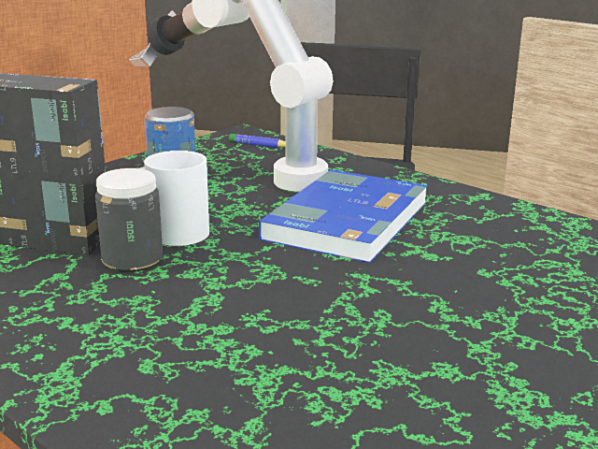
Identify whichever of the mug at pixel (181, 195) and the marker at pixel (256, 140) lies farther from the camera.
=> The marker
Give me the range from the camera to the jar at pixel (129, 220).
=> 0.923 meters
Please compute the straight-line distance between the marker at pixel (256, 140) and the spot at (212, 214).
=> 0.323 meters
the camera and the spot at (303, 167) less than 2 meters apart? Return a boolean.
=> True
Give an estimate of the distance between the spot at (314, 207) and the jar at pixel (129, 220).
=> 0.269 meters
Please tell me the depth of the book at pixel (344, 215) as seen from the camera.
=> 1.053 meters
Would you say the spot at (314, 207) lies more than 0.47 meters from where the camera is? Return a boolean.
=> True
